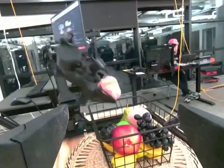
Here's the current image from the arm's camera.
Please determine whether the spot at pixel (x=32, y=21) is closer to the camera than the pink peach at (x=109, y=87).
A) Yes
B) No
B)
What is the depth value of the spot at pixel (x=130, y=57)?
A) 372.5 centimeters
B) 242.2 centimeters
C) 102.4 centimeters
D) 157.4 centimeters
A)
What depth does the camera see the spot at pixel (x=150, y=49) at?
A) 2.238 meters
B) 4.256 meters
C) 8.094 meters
A)
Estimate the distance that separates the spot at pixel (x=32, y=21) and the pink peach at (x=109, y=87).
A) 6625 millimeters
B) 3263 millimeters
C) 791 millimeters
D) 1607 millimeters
B)
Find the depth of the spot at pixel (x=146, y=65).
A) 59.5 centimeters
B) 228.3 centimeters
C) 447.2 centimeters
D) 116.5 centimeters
B)
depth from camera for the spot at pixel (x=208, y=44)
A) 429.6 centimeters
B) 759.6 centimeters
A)
